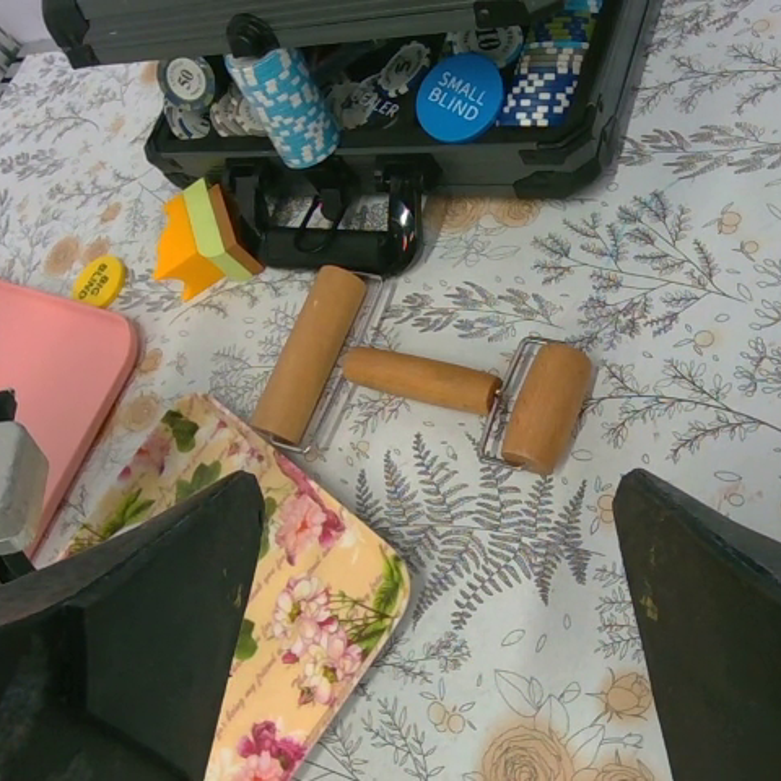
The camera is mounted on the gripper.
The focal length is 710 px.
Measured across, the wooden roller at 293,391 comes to 1.2 in.
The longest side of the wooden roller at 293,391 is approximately 4.1 in.
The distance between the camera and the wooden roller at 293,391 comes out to 15.7 in.
